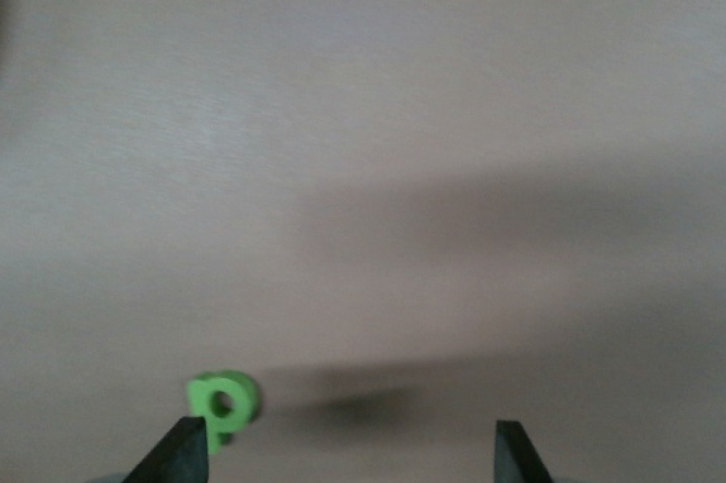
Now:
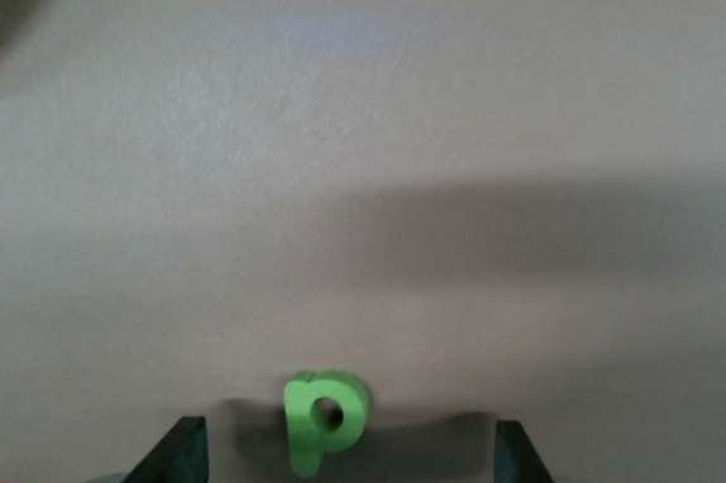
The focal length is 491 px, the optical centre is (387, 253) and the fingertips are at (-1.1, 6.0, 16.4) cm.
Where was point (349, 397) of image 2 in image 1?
[238, 391]
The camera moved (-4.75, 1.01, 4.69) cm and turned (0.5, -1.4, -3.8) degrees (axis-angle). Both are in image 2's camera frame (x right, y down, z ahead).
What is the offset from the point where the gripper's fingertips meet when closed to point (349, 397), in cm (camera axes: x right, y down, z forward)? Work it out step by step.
Match in image 1: (238, 391)
Lens distortion: small
Corrected for the turn = (238, 391) rotated by (-0.5, 1.4, 3.8) degrees = (242, 385)
Disparity in x = 242 - 349 = -107 px
Pixels from centre = 242 - 387 = -145 px
Depth = (focal length * move right - pixels from centre * move ahead) / disparity = (491 * (-4.75) - (-145) * 4.69) / (-107) = (-2332.25 - (-680.05)) / (-107) = -1652.2 / (-107) = 15.4 cm
Right of the camera = (x - centre x) * depth / focal length = (349 - 387) * 15.4 / 491 = -1.2 cm
Down from the camera = (y - centre y) * depth / focal length = (397 - 253) * 15.4 / 491 = 4.5 cm
Offset = (right, down, depth) - fingertips = (-1.2, 4.5, 15.4) - (-1.1, 6.0, 16.4) = (-0.1, -1.5, -1.0) cm
Would the fingertips close on that exact spot? maybe
